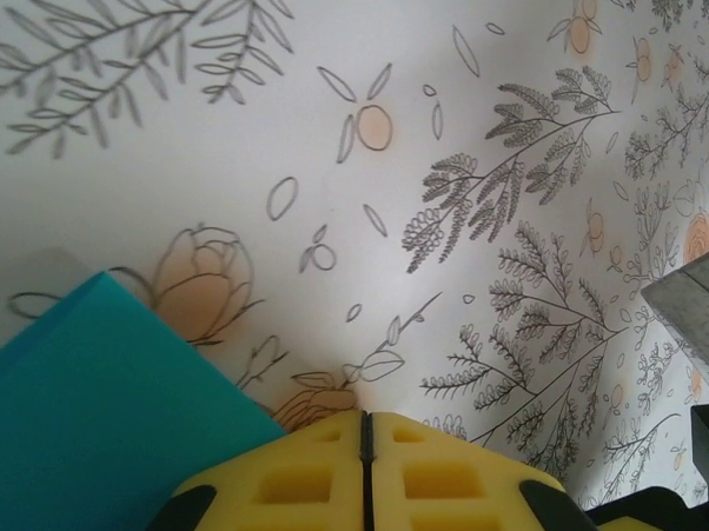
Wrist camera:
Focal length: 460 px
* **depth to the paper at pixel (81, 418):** 60 millimetres
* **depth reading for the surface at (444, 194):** 107 millimetres
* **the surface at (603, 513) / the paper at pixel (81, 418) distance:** 131 millimetres
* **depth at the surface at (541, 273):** 135 millimetres
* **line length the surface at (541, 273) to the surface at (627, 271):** 60 millimetres
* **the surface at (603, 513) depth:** 123 millimetres
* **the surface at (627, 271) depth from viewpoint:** 171 millimetres
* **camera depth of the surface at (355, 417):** 86 millimetres
